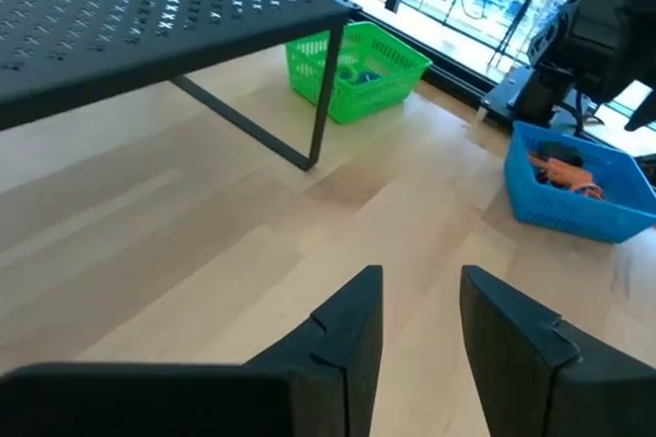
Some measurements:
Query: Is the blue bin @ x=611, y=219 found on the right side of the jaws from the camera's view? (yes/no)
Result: yes
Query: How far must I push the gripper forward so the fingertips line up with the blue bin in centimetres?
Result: about 28.6 centimetres
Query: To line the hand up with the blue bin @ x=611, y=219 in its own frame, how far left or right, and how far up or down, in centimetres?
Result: right: 21.8 centimetres, down: 9.0 centimetres
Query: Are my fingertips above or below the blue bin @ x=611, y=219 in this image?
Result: below
